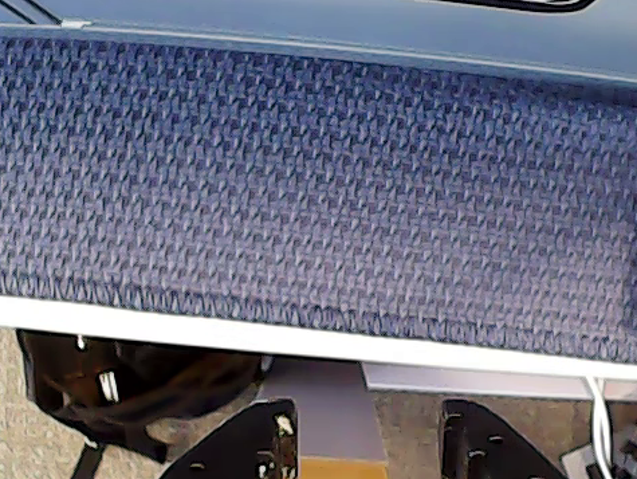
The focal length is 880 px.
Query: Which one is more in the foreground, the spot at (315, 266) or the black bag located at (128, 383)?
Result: the spot at (315, 266)
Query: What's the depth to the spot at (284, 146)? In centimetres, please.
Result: 25.2 centimetres
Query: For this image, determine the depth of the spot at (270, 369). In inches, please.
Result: 14.8 inches
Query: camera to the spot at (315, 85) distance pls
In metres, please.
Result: 0.250 metres
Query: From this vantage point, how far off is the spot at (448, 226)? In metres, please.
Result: 0.254 metres
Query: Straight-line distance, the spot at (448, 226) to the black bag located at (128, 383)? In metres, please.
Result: 0.166 metres
